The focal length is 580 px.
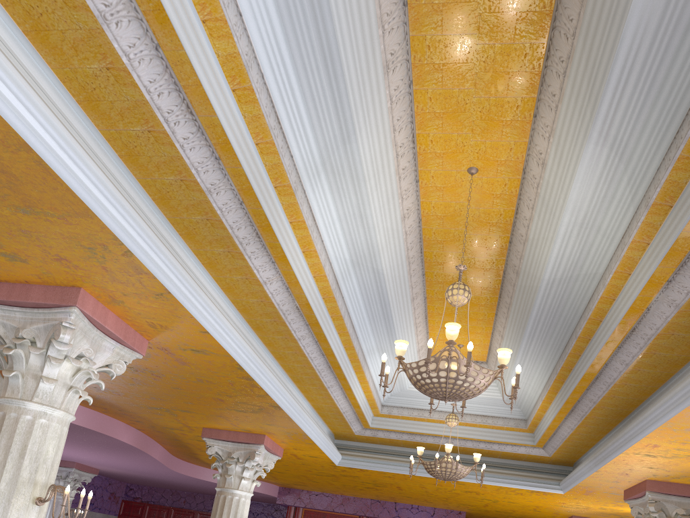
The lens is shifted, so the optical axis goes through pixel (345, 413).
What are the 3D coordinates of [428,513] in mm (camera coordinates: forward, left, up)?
(14832, -2156, -2550)

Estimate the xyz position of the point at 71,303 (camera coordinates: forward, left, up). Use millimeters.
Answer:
(4361, 2065, 839)

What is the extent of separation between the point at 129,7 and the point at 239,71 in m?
0.69

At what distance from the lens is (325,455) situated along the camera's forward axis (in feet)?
32.4

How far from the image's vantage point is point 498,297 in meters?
7.05

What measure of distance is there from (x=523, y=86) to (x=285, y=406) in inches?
168

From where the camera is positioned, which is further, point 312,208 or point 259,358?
point 259,358

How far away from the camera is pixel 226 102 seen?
3.38 meters

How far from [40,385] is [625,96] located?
452cm

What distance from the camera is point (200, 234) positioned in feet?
14.6

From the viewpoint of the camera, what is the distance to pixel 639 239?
4.17 metres

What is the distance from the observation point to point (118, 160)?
3.71 meters

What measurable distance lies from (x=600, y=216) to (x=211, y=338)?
10.9ft

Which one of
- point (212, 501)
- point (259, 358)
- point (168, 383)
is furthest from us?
point (212, 501)

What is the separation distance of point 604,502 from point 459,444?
2.77 meters

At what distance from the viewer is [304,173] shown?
435 cm

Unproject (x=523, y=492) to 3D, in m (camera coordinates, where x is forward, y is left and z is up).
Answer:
(10.38, -3.21, -1.40)

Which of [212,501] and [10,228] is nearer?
[10,228]

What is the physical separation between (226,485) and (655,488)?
6.17m

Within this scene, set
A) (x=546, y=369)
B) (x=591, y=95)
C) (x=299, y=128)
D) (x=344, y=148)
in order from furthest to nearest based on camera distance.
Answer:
(x=546, y=369)
(x=344, y=148)
(x=299, y=128)
(x=591, y=95)

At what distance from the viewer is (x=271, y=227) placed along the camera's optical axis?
14.4 ft

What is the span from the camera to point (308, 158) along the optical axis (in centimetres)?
425

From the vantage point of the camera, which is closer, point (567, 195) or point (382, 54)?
point (382, 54)
